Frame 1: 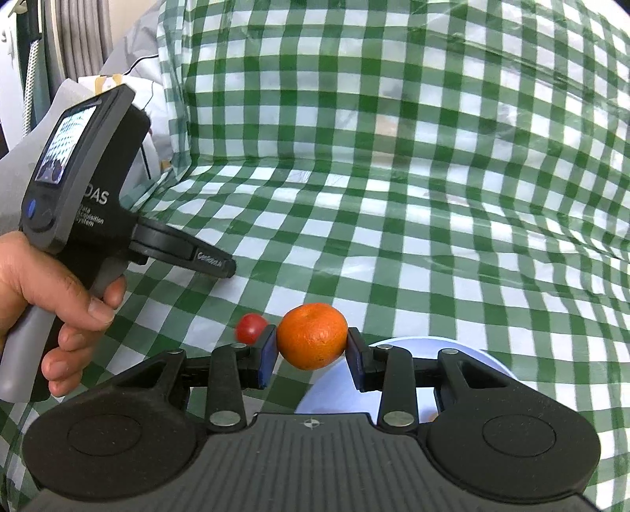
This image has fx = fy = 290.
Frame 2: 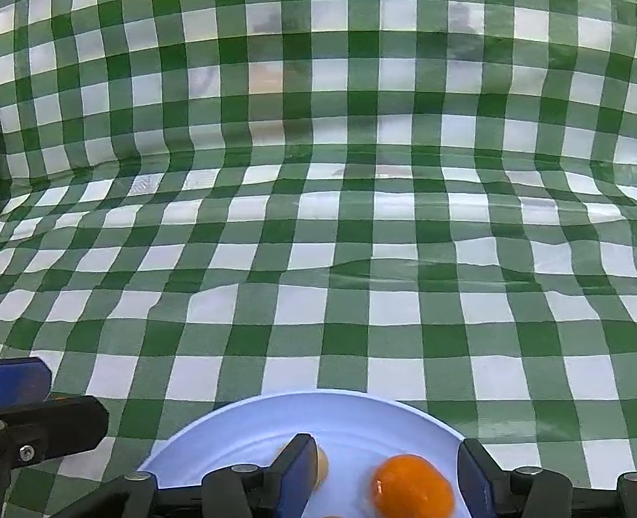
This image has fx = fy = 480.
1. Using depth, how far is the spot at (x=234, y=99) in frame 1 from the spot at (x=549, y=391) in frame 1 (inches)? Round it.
23 inches
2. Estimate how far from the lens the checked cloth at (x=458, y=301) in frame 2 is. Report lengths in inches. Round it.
12 inches
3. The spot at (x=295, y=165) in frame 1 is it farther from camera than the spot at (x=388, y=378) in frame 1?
yes
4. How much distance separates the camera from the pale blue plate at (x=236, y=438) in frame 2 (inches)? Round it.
9 inches
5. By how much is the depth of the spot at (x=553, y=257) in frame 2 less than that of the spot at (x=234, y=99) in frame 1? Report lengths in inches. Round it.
3 inches
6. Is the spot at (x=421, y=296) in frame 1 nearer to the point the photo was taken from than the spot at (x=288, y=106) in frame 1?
yes
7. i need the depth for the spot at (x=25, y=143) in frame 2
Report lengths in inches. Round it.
19 inches
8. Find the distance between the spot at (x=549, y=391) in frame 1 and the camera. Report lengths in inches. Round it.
8 inches
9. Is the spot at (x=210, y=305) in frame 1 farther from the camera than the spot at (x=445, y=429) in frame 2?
yes
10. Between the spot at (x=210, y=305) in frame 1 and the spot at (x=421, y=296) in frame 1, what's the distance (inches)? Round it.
8 inches
